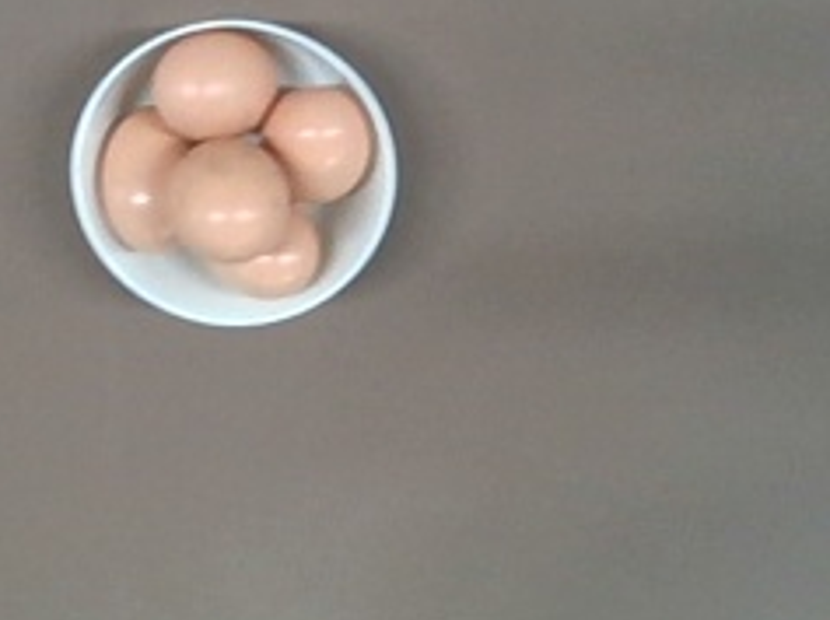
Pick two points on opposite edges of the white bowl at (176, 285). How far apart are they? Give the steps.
True span ≈ 12.0 cm
Edge pixels: (71, 171), (393, 171)
Span in the image = 393 − 71 = 322 px
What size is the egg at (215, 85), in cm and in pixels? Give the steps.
True span ≈ 4.4 cm
Edge pixels: (152, 85), (274, 85)
Span in the image = 274 − 152 = 122 px
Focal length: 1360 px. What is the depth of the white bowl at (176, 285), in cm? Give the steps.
Depth = focal length × true span / span in the image = 1360 × 12.0 / 322 = 50.7 cm
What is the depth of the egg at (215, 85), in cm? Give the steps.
Depth = focal length × true span / span in the image = 1360 × 4.4 / 122 = 49.0 cm
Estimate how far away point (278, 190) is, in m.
0.481
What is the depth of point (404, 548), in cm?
60.3
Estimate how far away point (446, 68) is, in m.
0.530
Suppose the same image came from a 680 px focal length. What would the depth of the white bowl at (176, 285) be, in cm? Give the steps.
Depth = focal length × true span / span in the image = 680 × 12.0 / 322 = 25.3 cm
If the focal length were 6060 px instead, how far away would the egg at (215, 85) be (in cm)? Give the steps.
Depth = focal length × true span / span in the image = 6060 × 4.4 / 122 = 218.6 cm
